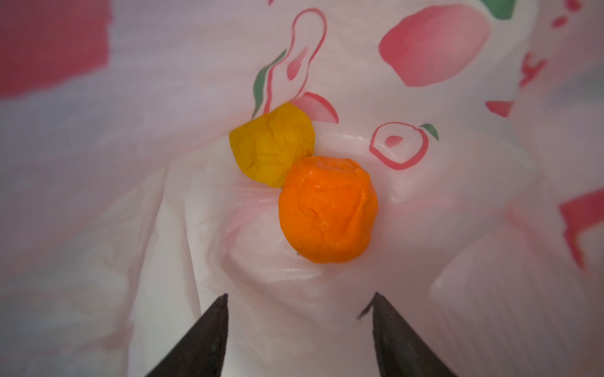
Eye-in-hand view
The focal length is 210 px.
Relative to the camera, is the point at <387, 320> nearer than the point at <416, 194>? (yes/no)
yes
Am I right that the point at <246, 233> is closer to the camera than the orange fruit at <327, 209>, or not? (yes/no)
(Use "not visible" if it's out of view.)
no
Depth to the point at <360, 259>, please.
171 millimetres
